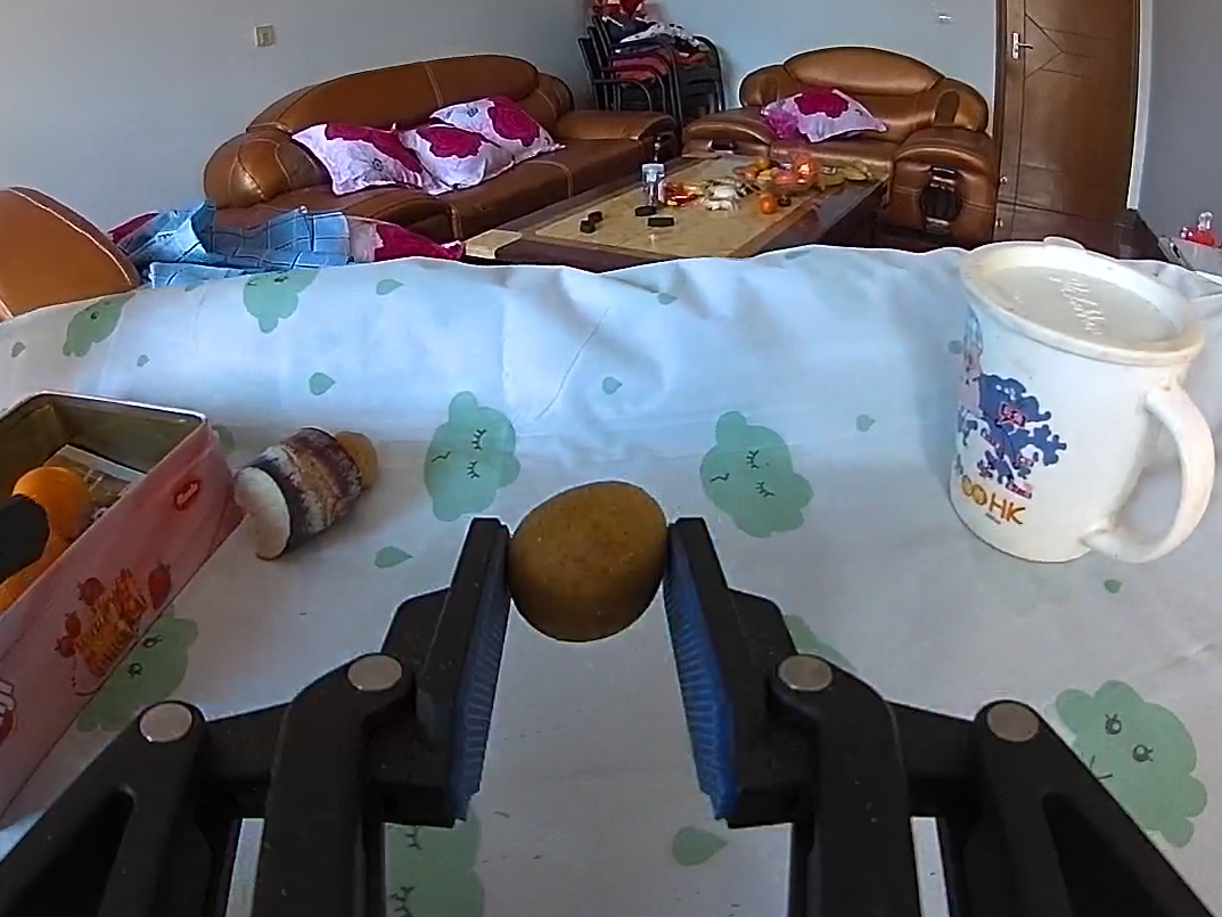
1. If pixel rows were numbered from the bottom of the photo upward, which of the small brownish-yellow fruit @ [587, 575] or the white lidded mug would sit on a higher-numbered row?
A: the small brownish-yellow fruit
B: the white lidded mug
B
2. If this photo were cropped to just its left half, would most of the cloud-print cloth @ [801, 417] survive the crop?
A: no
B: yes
A
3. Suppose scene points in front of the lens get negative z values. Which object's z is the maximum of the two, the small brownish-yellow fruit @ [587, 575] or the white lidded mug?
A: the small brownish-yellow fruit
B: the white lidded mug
A
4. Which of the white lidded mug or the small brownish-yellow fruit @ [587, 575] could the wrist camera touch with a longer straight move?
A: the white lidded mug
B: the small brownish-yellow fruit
A
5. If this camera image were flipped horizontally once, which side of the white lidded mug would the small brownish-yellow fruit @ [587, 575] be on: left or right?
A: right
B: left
A
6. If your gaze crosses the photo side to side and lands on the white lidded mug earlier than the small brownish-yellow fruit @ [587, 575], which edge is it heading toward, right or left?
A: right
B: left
B
